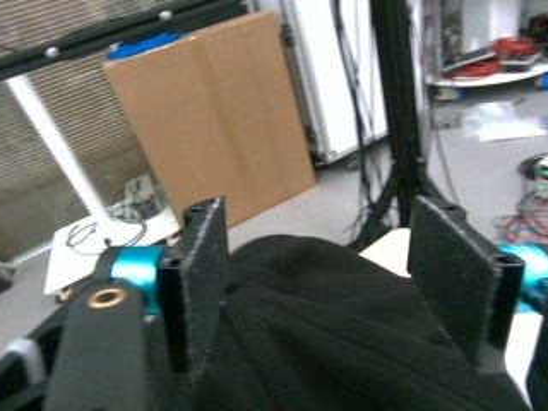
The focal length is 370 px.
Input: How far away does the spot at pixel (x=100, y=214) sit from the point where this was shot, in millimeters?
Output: Roughly 1960 mm.
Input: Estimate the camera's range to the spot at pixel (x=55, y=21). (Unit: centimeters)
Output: Its depth is about 178.1 cm.
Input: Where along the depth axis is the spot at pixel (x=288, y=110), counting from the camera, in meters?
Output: The camera is 1.768 m from the spot at pixel (x=288, y=110).
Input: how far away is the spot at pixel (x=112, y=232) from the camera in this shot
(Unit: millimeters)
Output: Estimated at 1991 mm.
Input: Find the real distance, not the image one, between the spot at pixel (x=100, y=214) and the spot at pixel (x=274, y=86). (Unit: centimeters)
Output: Estimated: 112.1 cm.
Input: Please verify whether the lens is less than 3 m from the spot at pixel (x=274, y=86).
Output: yes
